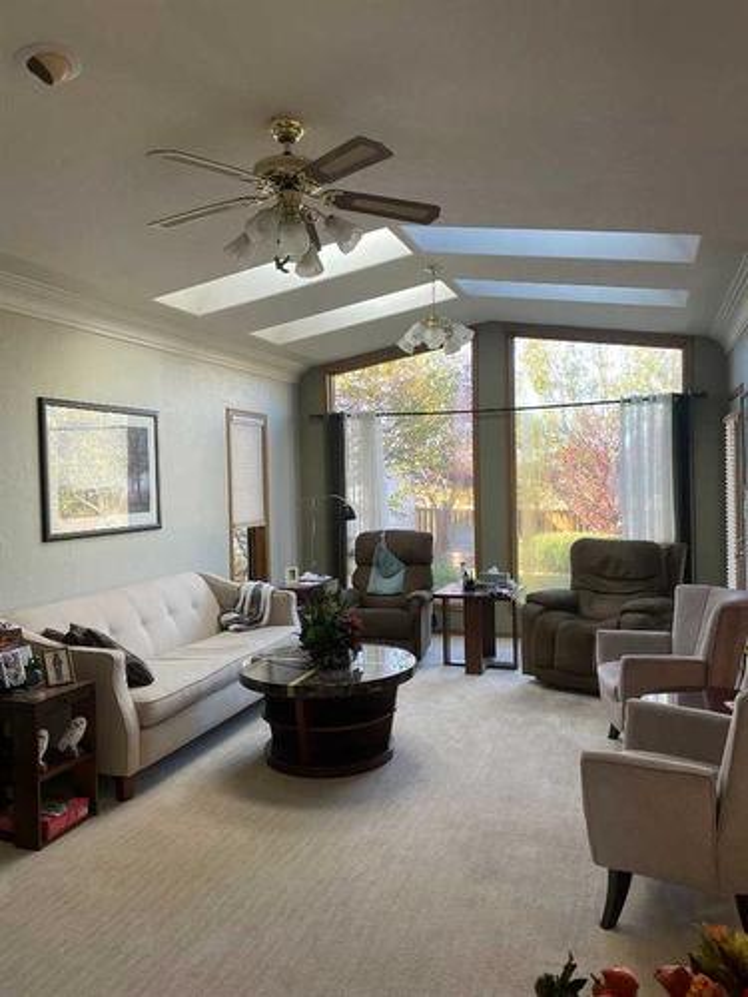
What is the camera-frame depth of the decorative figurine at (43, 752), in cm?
325.2
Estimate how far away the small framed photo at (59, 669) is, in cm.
344.3
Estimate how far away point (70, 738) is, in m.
3.40
